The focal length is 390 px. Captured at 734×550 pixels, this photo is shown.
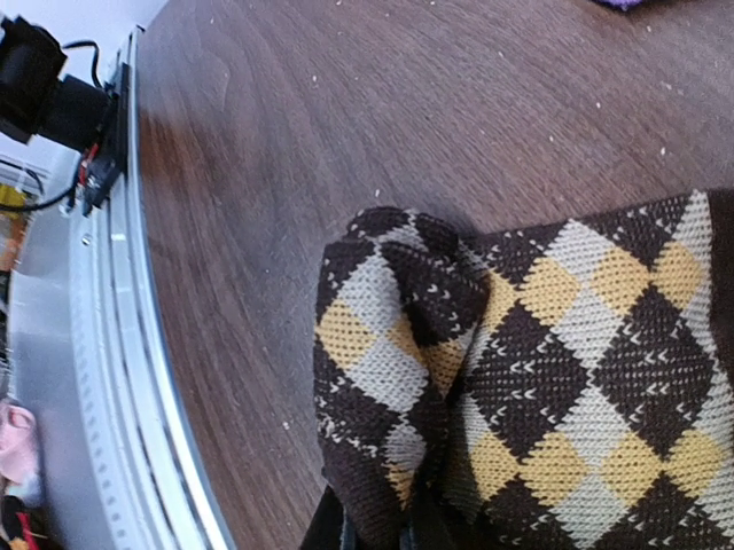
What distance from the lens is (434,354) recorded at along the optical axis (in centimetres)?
7.9

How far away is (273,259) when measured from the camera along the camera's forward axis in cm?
13.0

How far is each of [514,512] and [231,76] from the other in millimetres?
213

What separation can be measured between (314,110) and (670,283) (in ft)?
0.409

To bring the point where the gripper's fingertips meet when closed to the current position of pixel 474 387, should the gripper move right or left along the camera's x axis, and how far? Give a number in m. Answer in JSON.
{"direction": "right", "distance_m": 0.020}

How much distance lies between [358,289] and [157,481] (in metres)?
0.159

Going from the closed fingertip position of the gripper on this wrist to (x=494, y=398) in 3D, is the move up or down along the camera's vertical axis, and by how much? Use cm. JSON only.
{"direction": "up", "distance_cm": 2.8}

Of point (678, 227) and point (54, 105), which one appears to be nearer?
point (678, 227)

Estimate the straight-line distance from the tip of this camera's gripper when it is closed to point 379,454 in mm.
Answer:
33

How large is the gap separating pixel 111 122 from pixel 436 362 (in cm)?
33.0

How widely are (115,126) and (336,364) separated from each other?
30.1cm

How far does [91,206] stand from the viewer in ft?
0.832

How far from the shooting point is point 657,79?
0.240 feet

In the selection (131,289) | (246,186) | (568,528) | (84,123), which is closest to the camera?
(568,528)

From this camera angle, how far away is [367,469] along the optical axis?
0.066m

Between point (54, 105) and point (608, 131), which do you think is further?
point (54, 105)

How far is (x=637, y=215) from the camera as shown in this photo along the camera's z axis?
69 mm

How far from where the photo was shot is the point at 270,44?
0.533 ft

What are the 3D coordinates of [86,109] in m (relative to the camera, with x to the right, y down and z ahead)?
(-0.250, -0.142, 0.255)

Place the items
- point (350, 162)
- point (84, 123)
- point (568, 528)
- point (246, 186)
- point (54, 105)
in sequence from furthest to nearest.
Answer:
point (84, 123) → point (54, 105) → point (246, 186) → point (350, 162) → point (568, 528)

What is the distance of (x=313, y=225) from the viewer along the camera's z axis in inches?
4.85

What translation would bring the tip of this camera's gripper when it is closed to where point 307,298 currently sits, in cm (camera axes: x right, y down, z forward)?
(-2.2, -4.6, 2.7)

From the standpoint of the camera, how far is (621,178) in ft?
0.252

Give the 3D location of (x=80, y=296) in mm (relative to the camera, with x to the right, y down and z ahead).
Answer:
(-220, 18, 236)

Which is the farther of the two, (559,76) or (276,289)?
(276,289)

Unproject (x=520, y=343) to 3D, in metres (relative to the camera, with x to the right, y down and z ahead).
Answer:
(0.031, 0.015, 0.076)

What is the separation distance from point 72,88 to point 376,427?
365 millimetres
